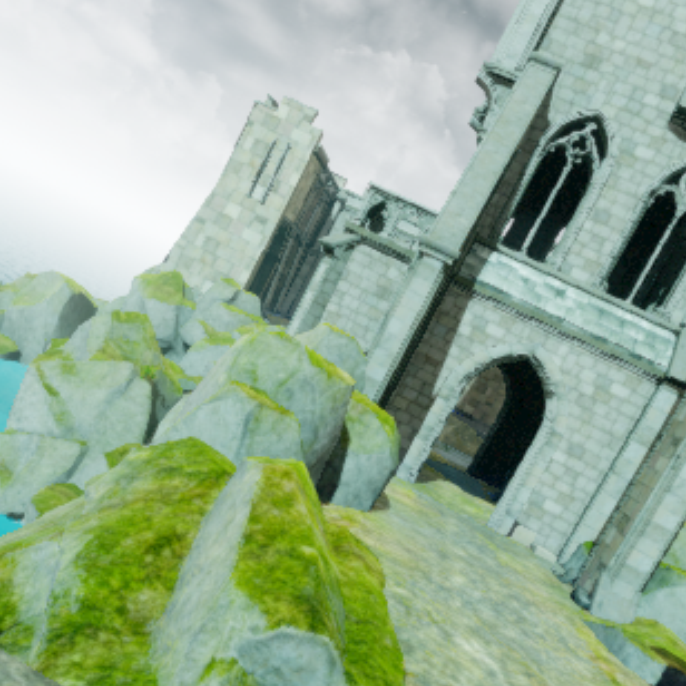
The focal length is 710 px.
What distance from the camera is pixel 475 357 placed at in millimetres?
20565

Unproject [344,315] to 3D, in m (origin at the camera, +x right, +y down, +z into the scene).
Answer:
(-0.07, -0.78, 22.23)

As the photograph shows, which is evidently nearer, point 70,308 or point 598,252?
point 598,252

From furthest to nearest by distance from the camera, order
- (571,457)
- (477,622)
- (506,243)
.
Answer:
(506,243) > (571,457) > (477,622)

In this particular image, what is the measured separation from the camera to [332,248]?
71.4 ft

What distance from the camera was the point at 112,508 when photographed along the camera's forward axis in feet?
26.7

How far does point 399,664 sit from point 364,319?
16.1 m

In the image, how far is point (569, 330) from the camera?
795 inches

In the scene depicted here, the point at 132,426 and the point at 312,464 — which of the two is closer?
the point at 312,464

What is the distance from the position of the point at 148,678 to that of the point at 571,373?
16792 millimetres

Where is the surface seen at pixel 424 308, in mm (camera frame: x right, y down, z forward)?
(1770, -721, 16738)

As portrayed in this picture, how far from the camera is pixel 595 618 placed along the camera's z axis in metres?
15.5

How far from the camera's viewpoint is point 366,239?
72.6 ft

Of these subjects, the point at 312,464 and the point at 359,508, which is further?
the point at 359,508

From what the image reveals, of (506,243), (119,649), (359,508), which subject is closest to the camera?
(119,649)

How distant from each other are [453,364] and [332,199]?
3985cm

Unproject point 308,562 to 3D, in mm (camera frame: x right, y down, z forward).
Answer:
(-328, 1979, 6241)

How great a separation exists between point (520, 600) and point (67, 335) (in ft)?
116

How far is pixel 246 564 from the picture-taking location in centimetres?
604

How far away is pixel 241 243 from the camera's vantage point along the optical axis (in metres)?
45.9

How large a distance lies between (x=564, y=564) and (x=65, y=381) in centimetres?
1738

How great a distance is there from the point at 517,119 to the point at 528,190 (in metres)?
13.0

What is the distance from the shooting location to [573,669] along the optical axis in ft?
37.7
